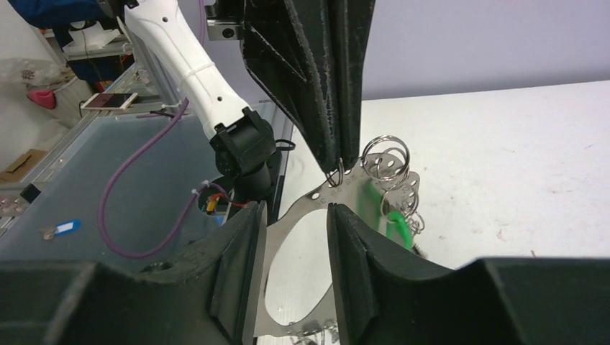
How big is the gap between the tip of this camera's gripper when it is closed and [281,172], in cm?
42.4

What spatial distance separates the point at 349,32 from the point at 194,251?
0.096 meters

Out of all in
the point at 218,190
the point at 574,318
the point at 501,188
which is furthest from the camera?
the point at 218,190

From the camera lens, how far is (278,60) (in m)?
0.149

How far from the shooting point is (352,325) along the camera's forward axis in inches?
3.30

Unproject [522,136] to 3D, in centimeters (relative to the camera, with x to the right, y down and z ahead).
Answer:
(39.0, -6.2, 54.8)

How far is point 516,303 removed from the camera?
0.101 feet

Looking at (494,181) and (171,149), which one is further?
(171,149)

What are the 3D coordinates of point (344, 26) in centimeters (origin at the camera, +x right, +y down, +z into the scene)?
(1.6, -5.6, 12.0)

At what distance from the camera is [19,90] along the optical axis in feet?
6.868

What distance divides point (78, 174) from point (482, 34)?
0.875 meters

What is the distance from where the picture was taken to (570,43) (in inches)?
23.65

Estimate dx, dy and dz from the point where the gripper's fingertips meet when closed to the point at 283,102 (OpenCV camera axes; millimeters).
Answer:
(-7, -52, 4)

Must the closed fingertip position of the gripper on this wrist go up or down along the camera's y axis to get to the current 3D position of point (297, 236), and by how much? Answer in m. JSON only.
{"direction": "down", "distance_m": 0.078}

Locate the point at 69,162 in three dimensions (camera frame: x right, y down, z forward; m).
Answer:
(-0.529, -0.023, 0.700)

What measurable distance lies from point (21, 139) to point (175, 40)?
2.422 m

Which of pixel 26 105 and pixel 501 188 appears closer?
pixel 501 188

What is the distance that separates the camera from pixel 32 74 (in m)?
2.054

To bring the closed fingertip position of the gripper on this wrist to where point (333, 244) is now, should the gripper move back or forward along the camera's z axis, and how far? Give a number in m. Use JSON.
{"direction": "back", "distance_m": 0.024}

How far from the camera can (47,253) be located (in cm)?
51.6

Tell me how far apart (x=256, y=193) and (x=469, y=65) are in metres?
0.516

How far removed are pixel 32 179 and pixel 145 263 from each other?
1.356 feet

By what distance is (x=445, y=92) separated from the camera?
695 mm

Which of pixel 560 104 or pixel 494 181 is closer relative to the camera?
pixel 494 181

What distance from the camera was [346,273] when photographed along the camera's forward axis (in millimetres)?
95

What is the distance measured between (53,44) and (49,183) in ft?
7.776

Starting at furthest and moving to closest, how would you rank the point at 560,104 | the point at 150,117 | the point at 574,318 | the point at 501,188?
1. the point at 150,117
2. the point at 560,104
3. the point at 501,188
4. the point at 574,318
